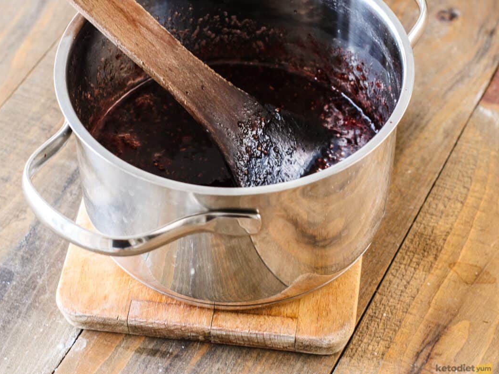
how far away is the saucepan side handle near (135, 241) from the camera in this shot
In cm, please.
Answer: About 53.3 cm from the camera.
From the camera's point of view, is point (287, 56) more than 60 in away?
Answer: no
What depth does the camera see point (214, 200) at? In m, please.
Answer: Roughly 0.523 m.
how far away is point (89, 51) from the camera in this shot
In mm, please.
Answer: The depth is 630 mm.
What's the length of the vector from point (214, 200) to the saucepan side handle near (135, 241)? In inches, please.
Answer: About 1.7 in apart.
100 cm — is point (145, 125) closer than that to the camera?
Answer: yes
